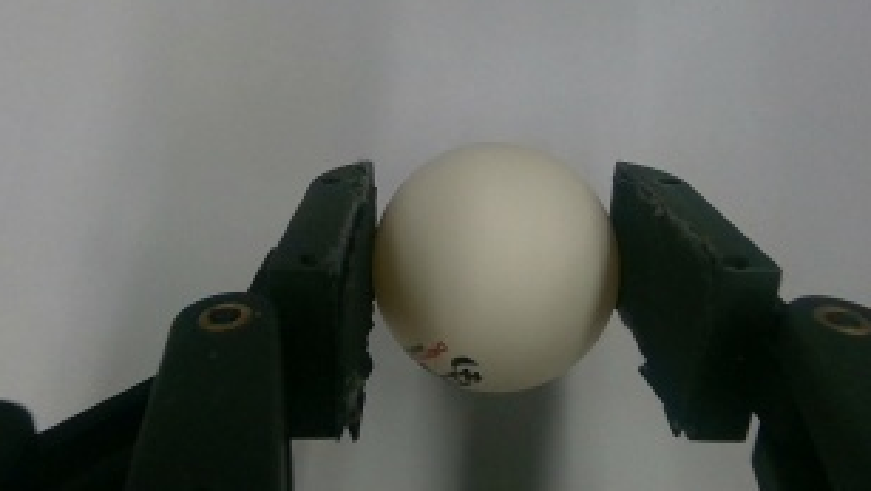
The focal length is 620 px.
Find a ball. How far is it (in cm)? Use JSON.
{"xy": [497, 265], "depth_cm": 7.4}
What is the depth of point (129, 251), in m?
0.15
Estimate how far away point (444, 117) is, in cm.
14.9
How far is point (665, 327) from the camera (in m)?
0.08
